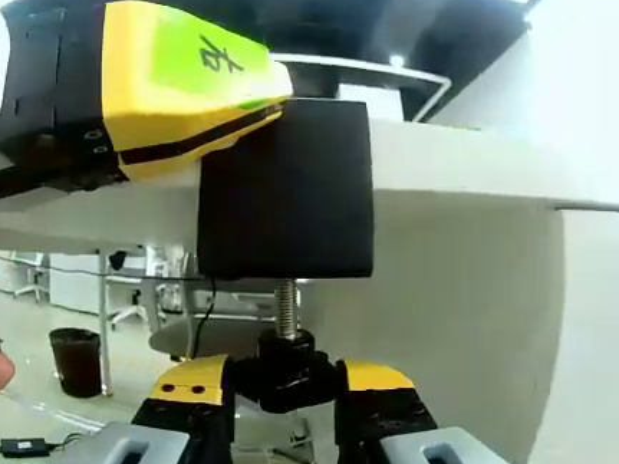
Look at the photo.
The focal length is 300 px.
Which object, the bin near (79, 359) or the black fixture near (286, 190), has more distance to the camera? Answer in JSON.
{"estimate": "bin"}
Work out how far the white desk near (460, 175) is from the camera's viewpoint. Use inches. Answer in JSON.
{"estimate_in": 3.7}
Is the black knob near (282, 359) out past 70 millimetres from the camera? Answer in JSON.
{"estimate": true}
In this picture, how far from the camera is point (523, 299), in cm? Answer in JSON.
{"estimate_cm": 13.0}
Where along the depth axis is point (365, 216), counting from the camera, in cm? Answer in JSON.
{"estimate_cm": 8.3}
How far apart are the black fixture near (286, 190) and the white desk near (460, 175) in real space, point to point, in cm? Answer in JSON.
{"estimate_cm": 6.1}
